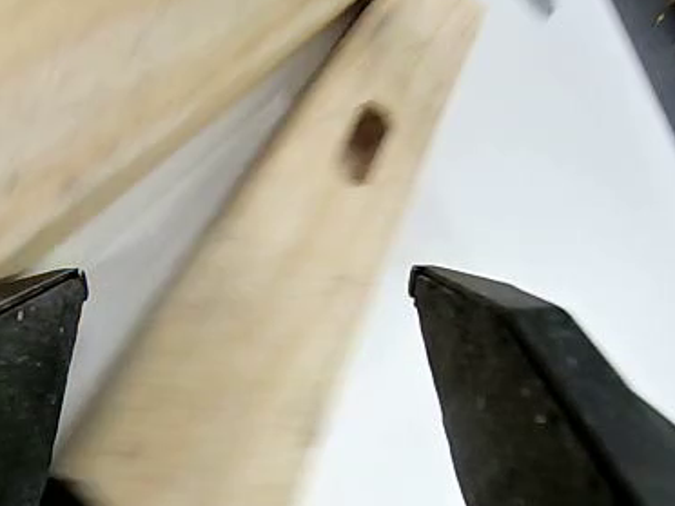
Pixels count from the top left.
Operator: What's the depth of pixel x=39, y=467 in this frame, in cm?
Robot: Around 7 centimeters
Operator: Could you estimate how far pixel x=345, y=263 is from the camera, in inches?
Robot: Around 5 inches
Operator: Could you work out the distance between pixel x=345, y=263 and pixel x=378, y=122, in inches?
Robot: Around 2 inches
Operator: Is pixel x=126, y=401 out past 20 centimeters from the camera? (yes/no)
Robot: No
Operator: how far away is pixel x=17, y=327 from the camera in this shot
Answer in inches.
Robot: Around 3 inches
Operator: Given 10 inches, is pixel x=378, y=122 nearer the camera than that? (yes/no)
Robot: Yes
